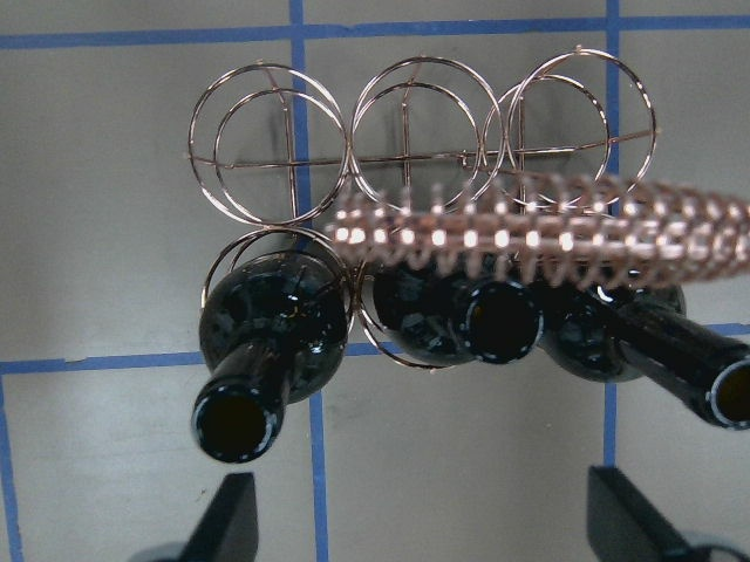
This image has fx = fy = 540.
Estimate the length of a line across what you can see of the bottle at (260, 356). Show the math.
True size ≈ 6.4 cm
Opposite edges: (202, 352), (340, 362)
Size in pixels = sqrt((340 - 202)^2 + (362 - 352)^2) = 138 px
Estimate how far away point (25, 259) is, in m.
0.404
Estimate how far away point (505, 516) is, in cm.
44.5
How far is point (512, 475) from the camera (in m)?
0.442
